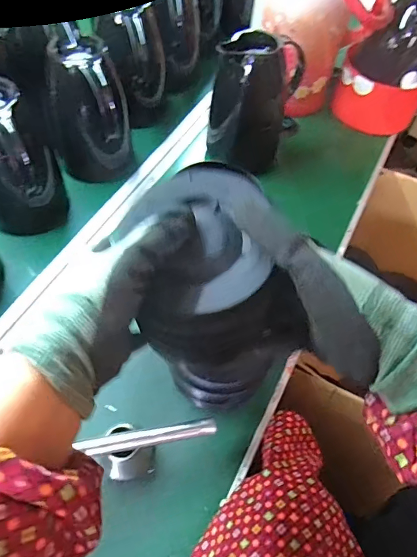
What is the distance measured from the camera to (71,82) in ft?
1.999

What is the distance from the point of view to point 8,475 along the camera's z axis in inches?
7.45

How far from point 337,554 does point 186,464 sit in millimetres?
187

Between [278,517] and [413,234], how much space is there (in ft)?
2.371

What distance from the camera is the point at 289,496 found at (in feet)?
1.309

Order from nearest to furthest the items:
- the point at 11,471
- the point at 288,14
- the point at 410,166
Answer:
the point at 11,471, the point at 288,14, the point at 410,166

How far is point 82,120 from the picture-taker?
65.3 cm

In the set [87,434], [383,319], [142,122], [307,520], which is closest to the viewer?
[383,319]

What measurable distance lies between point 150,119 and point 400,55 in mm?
481

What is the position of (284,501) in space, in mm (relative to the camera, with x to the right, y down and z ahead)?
(71, 208, 394)

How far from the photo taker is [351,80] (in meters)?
0.811

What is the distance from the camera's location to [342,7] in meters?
0.680

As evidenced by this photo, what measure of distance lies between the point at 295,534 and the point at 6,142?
0.515 m

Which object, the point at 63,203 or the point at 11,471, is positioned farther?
the point at 63,203

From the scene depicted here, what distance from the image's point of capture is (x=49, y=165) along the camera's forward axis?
2.040ft

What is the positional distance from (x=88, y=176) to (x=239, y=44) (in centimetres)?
32.5

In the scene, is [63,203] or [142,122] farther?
[142,122]

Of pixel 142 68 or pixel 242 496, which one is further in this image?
pixel 142 68

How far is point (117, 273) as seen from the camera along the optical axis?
244mm

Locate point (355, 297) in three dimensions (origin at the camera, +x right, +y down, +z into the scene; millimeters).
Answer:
(83, 11, 239)

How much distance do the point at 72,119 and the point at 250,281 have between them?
1.676 feet

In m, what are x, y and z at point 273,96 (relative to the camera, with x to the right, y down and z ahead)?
(0.102, -0.286, 0.663)

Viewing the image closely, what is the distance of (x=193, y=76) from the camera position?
2.826ft
